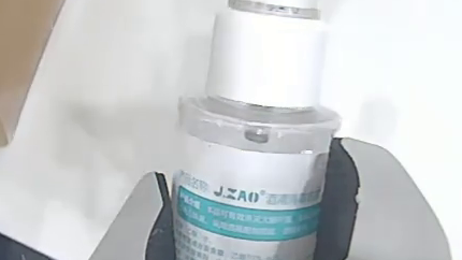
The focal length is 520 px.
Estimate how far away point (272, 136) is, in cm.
10.6
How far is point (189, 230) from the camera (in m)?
0.118
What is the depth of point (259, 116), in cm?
10.8
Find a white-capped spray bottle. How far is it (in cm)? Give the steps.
Position in the image: (255, 144)
Edge pixels: (182, 152), (323, 178)
Size in the image = sqrt((323 - 182)**2 + (178 - 152)**2) = 143 px
Physical size ~ 3.2 cm
Distance = focal length * physical size / size in the image = 520 * 3.2 / 143 = 11.6 cm
